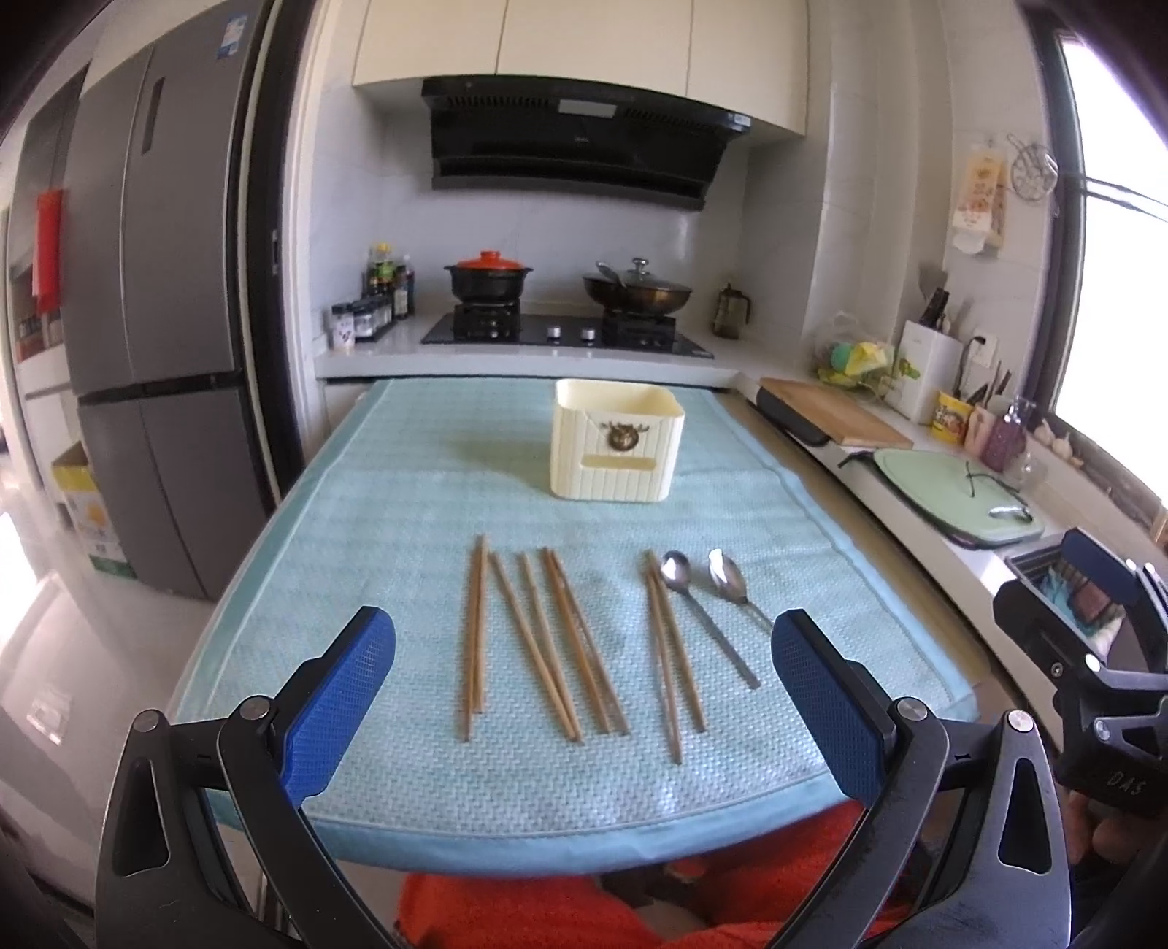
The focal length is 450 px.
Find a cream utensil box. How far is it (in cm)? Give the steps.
Location: (614, 433)
Edges: (552, 437), (677, 446)
Span in the image = sqrt((677 - 552)**2 + (446 - 437)**2) = 125 px
True span ~ 15.5 cm
Depth = focal length * true span / span in the image = 450 * 15.5 / 125 = 55.8 cm
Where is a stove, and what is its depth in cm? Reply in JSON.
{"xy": [472, 324], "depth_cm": 111.8}
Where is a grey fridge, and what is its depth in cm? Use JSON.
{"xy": [196, 420], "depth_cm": 82.5}
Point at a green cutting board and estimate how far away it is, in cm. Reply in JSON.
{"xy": [934, 479], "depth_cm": 57.8}
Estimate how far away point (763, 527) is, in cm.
56.5
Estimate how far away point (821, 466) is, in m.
0.753
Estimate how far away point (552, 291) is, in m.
1.421
